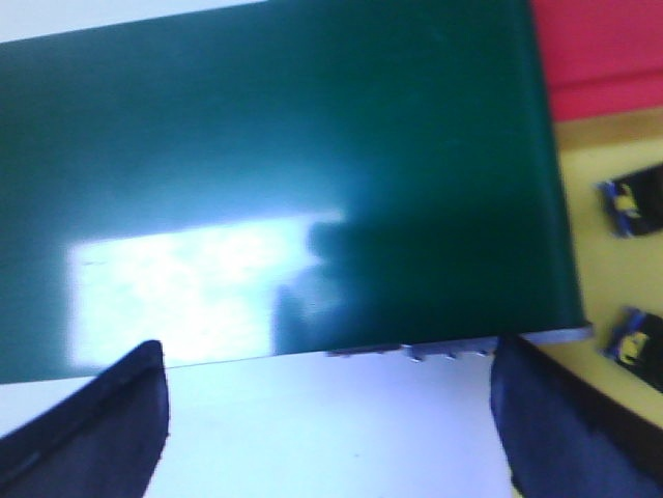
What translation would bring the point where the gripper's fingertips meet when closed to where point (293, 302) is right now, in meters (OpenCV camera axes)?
(-0.018, -0.004, 0.100)

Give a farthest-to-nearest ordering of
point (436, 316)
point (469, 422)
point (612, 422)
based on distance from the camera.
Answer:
point (469, 422) → point (436, 316) → point (612, 422)

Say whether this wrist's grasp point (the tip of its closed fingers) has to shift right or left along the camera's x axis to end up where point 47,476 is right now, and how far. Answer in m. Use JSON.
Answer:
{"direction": "left", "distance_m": 0.040}

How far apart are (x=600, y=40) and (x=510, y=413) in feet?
0.807

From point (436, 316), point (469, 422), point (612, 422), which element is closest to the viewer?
point (612, 422)

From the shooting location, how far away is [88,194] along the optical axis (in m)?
0.221

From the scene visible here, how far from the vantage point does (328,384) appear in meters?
0.287

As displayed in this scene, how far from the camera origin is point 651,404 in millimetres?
273

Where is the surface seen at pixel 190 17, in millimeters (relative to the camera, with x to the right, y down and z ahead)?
(-59, -93, 219)

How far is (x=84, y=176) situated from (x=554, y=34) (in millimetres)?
248

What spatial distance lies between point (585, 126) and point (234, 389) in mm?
232

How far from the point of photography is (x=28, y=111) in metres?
0.223

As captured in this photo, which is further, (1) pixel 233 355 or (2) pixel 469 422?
(2) pixel 469 422

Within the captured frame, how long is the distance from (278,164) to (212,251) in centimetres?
4.7

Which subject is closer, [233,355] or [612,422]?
[612,422]

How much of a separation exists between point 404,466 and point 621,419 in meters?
0.226

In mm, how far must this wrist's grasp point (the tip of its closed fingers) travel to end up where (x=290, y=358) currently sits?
177

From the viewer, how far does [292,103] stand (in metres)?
0.216

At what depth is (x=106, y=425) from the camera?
0.084 meters

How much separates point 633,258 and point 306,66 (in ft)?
0.654

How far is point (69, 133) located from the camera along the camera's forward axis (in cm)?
22.2

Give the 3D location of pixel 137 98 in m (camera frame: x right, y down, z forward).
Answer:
(-0.082, -0.059, 0.220)

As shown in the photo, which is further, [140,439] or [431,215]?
[431,215]

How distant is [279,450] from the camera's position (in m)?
0.288

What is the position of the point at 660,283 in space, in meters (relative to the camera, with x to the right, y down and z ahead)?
(0.176, 0.025, 0.273)

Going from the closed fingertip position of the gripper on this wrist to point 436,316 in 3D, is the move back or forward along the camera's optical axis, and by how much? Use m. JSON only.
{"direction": "forward", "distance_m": 0.096}

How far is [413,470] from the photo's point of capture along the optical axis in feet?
0.927
